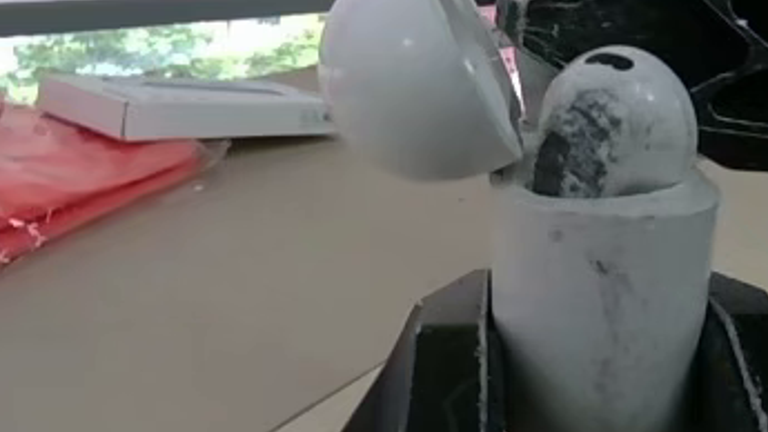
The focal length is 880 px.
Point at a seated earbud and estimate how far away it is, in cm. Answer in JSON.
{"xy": [615, 121], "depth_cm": 7.1}
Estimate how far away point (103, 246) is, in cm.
40.5
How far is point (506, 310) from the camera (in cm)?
7.7
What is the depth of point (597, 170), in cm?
7.2
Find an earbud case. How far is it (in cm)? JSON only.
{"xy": [602, 346], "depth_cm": 7.4}
